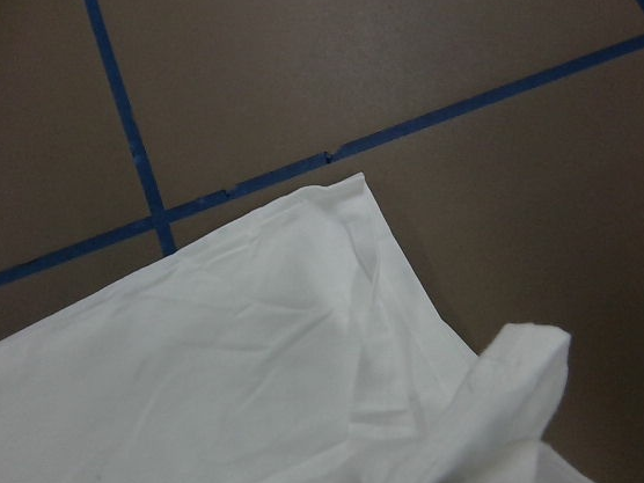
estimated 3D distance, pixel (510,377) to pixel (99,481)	10 inches.
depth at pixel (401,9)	16 inches.
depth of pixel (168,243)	14 inches.
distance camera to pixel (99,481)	13 inches.
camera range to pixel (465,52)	16 inches.
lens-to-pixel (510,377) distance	7 inches.
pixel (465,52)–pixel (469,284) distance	7 inches.
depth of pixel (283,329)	14 inches.
